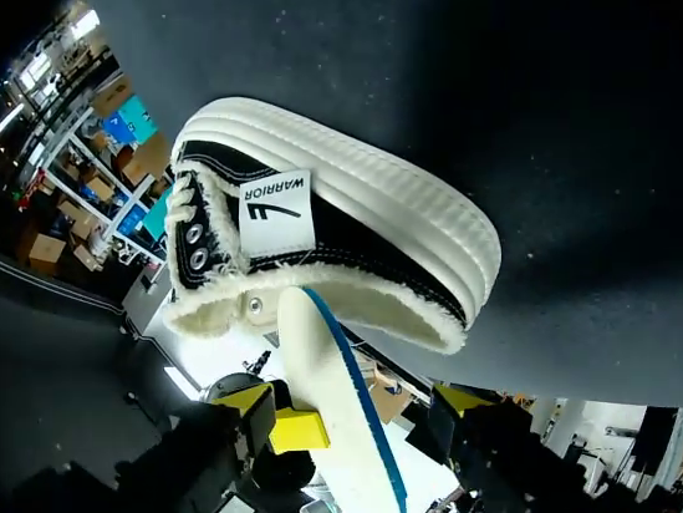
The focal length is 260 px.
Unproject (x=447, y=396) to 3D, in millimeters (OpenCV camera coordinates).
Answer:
(38, 49, 78)

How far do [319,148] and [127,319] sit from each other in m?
4.209

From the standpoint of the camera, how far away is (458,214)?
9.4cm

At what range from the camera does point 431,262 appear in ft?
0.298

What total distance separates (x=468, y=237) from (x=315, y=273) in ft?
0.197

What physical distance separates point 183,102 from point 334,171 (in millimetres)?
216

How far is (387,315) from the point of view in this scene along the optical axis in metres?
0.130

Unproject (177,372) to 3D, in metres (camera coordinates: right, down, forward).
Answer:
(-2.259, 1.497, 2.777)

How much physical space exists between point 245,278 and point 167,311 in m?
0.055

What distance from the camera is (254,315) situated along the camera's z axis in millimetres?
166

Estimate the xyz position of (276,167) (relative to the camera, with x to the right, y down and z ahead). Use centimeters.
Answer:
(-3.0, -4.1, 11.3)

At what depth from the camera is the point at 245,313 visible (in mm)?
162

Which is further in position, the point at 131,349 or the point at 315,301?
the point at 131,349

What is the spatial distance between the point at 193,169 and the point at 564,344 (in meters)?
0.253

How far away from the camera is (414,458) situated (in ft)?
7.614

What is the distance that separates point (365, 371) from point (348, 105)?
1552 millimetres

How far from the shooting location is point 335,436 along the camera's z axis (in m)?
0.100

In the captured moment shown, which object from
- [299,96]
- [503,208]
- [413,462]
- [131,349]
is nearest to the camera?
[503,208]

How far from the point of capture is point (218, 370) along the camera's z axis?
2889 millimetres

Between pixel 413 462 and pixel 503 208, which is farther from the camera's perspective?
pixel 413 462

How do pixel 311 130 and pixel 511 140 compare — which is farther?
pixel 311 130

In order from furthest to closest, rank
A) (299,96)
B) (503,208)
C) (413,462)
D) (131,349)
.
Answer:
(131,349) > (413,462) > (299,96) > (503,208)

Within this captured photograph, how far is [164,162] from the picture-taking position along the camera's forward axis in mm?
1172
